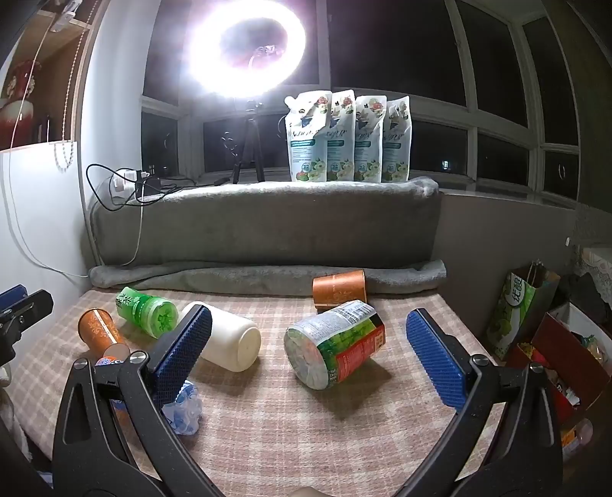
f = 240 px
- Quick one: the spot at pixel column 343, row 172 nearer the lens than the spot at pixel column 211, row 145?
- Yes
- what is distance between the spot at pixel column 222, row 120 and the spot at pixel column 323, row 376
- 1253 mm
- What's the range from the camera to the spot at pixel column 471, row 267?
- 465 mm
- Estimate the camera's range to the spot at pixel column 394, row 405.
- 200 mm
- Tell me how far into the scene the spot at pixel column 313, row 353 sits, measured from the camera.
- 213 mm
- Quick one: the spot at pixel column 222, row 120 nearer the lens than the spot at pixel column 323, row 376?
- No
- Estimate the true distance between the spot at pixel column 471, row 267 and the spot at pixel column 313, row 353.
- 464 mm
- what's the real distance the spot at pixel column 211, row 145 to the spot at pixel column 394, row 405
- 1315 mm
